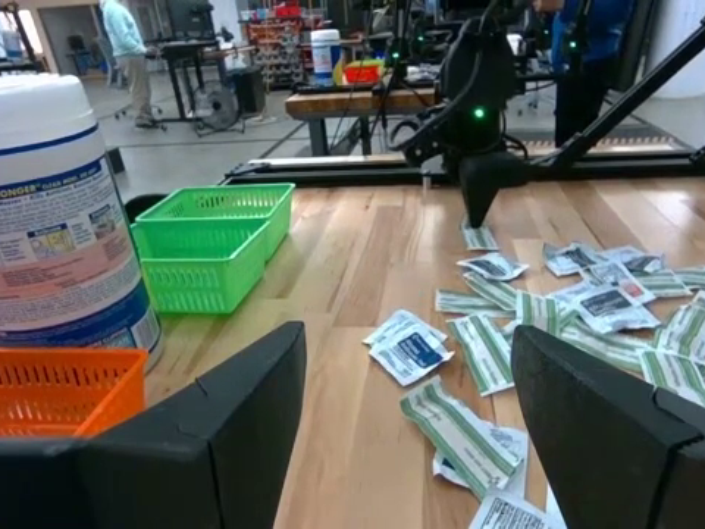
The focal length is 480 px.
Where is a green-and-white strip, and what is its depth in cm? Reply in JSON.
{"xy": [445, 419], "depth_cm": 30.5}
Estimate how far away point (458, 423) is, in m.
0.300
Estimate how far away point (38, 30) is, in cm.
411.1
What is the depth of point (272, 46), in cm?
432.8
